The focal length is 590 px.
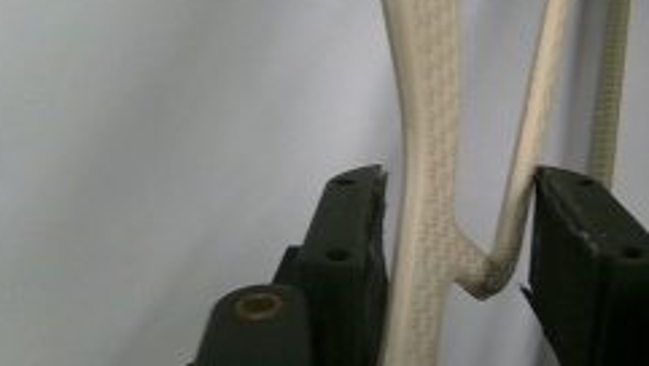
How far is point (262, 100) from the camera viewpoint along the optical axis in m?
0.15

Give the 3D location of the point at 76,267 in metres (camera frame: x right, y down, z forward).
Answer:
(-0.050, 0.018, 0.129)

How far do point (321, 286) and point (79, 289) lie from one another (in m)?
0.07

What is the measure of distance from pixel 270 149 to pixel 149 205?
0.03 meters

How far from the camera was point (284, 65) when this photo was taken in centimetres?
15.1

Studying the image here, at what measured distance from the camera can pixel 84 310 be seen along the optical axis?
12.7cm

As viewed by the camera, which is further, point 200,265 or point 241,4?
point 241,4

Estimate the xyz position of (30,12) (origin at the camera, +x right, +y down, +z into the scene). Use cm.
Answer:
(-6.4, -3.8, 14.5)

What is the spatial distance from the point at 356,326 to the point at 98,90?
0.10m

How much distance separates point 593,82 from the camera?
0.17 metres

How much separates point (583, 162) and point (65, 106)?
13.0 centimetres

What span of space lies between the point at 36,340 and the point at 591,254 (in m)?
0.11

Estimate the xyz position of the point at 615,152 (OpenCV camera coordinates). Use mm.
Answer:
(83, -9, 157)

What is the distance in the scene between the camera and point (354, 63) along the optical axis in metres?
0.15

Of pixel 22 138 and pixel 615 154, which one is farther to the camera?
pixel 615 154

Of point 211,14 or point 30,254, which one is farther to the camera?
point 211,14

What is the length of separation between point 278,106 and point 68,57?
0.05m

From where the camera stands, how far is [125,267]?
5.13 inches

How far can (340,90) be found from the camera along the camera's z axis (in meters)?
0.15

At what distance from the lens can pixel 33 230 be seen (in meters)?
0.13

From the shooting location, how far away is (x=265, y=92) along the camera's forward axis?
14.8cm
